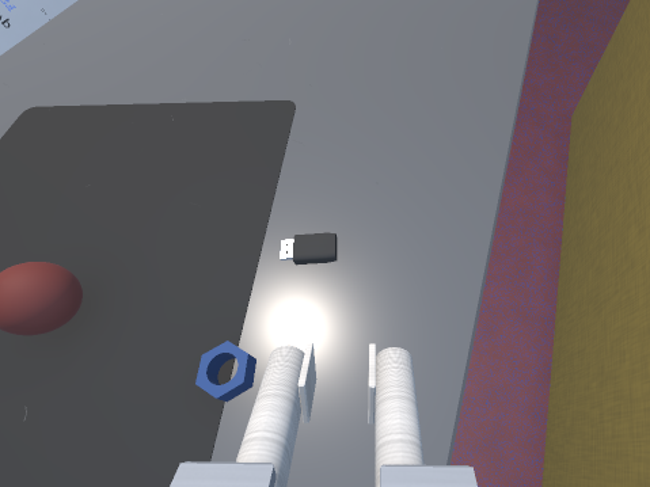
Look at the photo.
On which side, left or right, of the fingers is the ball?
Answer: left
tell me up or down in the wrist image to point at the nut
Answer: down
gripper axis vs the plug: inside 2 centimetres?
Answer: No
So is the surface at (482, 171) closer to the fingertips, or the surface at (236, 79)?
Answer: surface at (482, 171)
Based on this wrist cam shot, is the nut left of where the TCP is now?
Answer: Yes
Please tell me the depth of the nut as seen from the camera. (in centimetres) Leave out the unit.
Answer: 19.6
How far forward must the end effector still travel before its fingertips come level with the plug? (in centimetres) Leave out the unit.
Answer: 10.1
What is the depth gap between the gripper fingertips and the ball, along the approach direction only? (in centimetres) Leave out the unit.
Answer: 5.6
